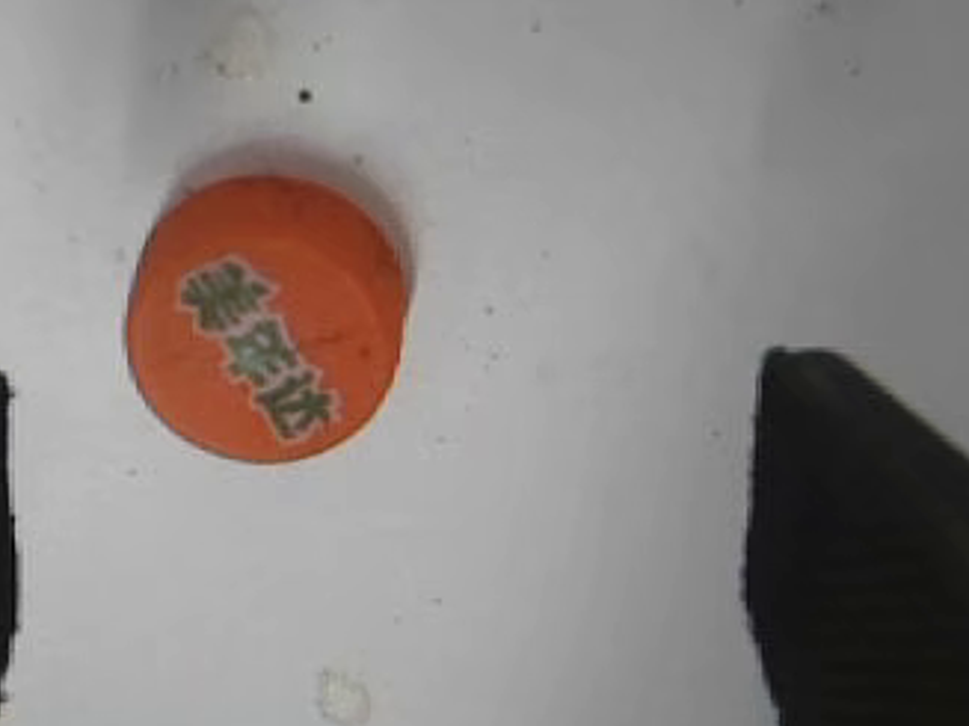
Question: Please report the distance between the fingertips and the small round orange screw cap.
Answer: 2.5 centimetres

